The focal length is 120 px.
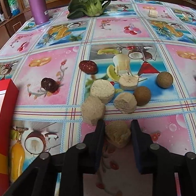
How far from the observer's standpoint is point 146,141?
0.083 metres

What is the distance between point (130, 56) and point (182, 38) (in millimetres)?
166

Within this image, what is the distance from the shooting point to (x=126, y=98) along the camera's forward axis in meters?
0.121

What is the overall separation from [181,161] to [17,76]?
27.2 cm

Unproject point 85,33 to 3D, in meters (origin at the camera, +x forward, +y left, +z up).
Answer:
(0.251, 0.033, 0.146)

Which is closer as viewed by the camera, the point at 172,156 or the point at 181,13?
the point at 172,156

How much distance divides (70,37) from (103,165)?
0.254 m

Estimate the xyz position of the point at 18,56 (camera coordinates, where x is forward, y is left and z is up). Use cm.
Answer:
(24.5, 20.3, 9.7)

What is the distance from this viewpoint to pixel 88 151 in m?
0.080

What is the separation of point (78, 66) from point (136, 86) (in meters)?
0.098

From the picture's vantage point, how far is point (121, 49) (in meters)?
0.200

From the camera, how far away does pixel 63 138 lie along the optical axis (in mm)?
128

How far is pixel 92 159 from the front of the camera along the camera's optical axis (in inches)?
2.89

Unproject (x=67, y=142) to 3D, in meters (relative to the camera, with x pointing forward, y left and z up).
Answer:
(0.125, 0.034, -0.048)

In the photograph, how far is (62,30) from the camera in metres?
0.280

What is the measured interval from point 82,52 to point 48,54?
76mm

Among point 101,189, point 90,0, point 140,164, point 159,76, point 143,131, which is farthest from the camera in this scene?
point 90,0

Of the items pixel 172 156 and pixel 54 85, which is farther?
pixel 54 85

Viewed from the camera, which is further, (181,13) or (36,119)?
(181,13)

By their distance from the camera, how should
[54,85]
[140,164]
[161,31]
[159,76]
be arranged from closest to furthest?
1. [140,164]
2. [159,76]
3. [54,85]
4. [161,31]

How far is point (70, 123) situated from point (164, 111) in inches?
4.36

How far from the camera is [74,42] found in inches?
9.10

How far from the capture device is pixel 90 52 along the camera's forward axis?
20.4 centimetres
